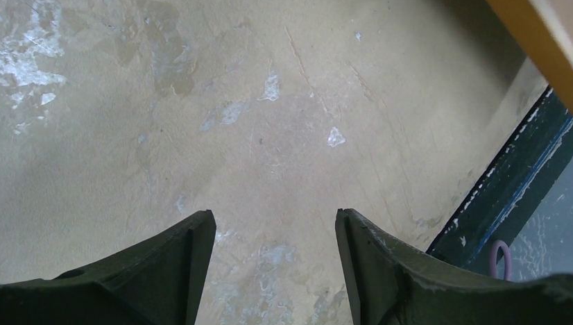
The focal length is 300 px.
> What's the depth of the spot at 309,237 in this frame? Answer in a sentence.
In camera coordinates, the spot at 309,237 has a depth of 25.9 cm.
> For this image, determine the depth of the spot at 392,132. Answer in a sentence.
The picture puts the spot at 392,132 at a depth of 27.6 cm.
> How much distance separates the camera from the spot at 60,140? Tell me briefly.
The camera depth at the spot at 60,140 is 17.7 cm.
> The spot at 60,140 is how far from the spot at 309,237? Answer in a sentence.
Taking depth into account, the spot at 309,237 and the spot at 60,140 are 19.1 cm apart.
